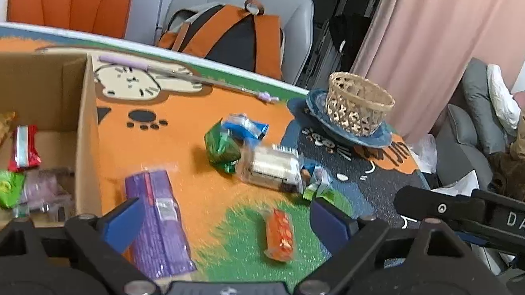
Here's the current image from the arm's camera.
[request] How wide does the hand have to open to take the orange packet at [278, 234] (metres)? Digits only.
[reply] 0.026
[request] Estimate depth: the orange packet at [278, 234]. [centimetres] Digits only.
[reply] 24.9
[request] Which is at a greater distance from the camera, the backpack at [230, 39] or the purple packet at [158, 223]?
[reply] backpack
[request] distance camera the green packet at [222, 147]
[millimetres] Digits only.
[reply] 307
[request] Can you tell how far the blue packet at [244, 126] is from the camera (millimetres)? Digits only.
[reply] 371
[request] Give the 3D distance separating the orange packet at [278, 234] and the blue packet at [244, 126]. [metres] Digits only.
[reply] 0.158
